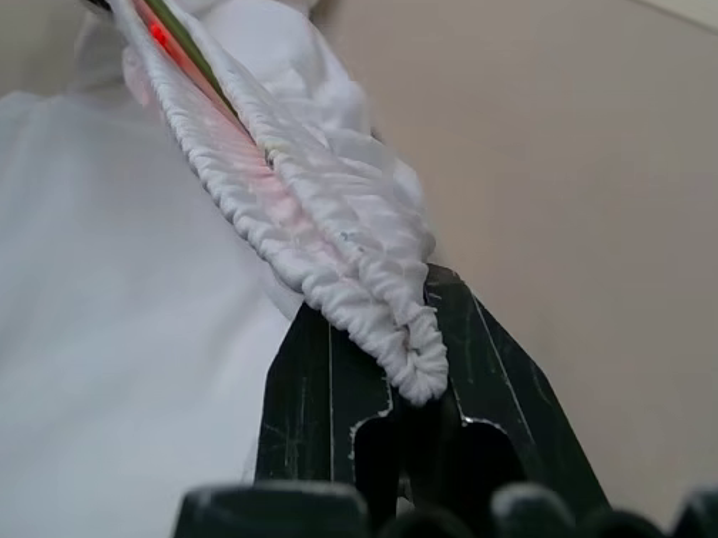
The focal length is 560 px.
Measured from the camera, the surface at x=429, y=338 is 65 millimeters away.
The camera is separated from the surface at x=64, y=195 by 222 millimeters.
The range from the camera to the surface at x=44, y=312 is 199 millimeters.
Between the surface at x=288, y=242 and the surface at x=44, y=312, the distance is 167 millimeters.
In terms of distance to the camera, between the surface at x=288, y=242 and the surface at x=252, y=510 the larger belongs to the surface at x=288, y=242.
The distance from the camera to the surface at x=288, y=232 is 72 millimeters.
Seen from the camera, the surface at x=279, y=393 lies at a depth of 62 millimeters.
